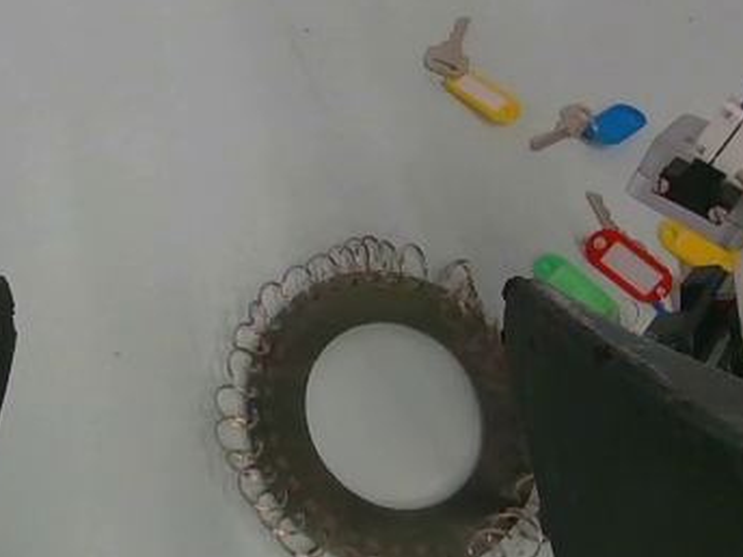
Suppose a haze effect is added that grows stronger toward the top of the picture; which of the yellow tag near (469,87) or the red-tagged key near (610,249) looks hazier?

the yellow tag

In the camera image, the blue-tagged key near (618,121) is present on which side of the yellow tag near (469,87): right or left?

right

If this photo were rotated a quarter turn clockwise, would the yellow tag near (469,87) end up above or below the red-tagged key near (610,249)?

above

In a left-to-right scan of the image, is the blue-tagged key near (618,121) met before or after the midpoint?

after

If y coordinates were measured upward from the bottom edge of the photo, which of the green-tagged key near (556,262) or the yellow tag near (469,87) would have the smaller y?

the green-tagged key

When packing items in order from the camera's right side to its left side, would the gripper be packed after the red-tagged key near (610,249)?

yes

